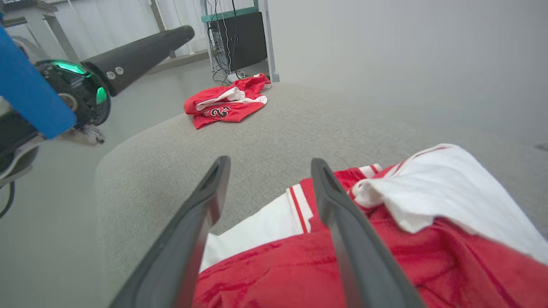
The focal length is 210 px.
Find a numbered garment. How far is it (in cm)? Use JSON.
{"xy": [225, 104], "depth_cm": 41.5}
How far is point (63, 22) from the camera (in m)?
1.723
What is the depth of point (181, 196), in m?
0.253
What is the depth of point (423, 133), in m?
0.295
